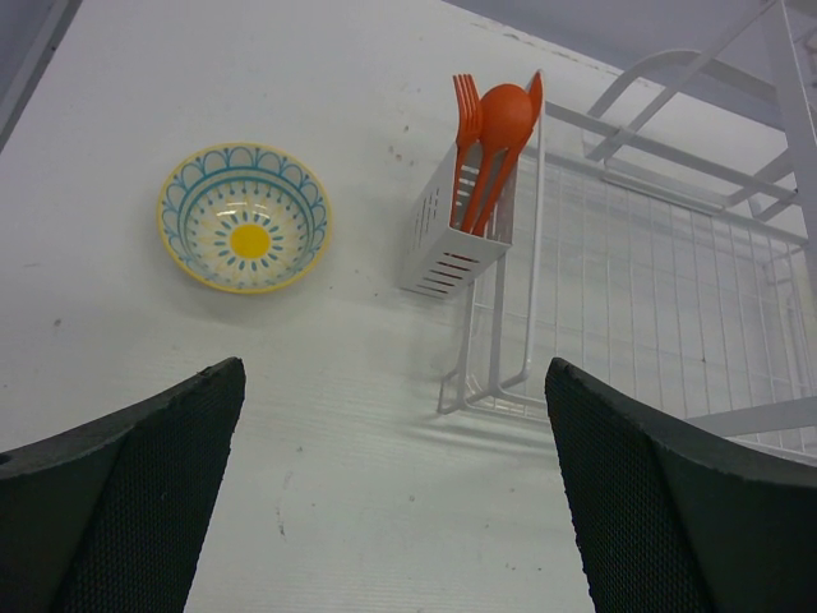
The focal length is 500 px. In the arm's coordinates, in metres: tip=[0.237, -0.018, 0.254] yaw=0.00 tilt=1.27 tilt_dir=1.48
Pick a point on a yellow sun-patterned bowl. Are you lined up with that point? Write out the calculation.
Yellow sun-patterned bowl: at (243, 211)
Going straight down, the gripper lands at: (306, 472)
Offset right in the image: about -0.070 m
Offset up in the image: about 0.195 m
Image right, in the arm's axes = (cos(yaw), sin(yaw)) = (cos(0.00), sin(0.00)) = (1.000, 0.000)
Image up, in the arm's axes = (-sin(yaw), cos(yaw)) = (0.000, 1.000)
Move = offset right * image right + offset up * image up = -0.070 * (1.000, 0.000) + 0.195 * (0.000, 1.000) = (-0.070, 0.195) m
New position = tip + move = (0.237, -0.018) + (-0.070, 0.195) = (0.167, 0.177) m
Distance to move = sqrt((-0.070)^2 + 0.195^2) = 0.207 m
Lined up (within 0.02 m)? 0.207 >= 0.02, so no
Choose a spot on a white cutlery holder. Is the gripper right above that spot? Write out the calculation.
White cutlery holder: at (447, 258)
Going straight down, the gripper lands at: (306, 472)
Offset right in the image: about 0.081 m
Offset up in the image: about 0.145 m
Image right, in the arm's axes = (cos(yaw), sin(yaw)) = (cos(0.00), sin(0.00)) = (1.000, 0.000)
Image up, in the arm's axes = (-sin(yaw), cos(yaw)) = (0.000, 1.000)
Move = offset right * image right + offset up * image up = 0.081 * (1.000, 0.000) + 0.145 * (0.000, 1.000) = (0.081, 0.145) m
New position = tip + move = (0.237, -0.018) + (0.081, 0.145) = (0.318, 0.127) m
Distance to move = sqrt(0.081^2 + 0.145^2) = 0.166 m
Lined up (within 0.02 m)? 0.166 >= 0.02, so no
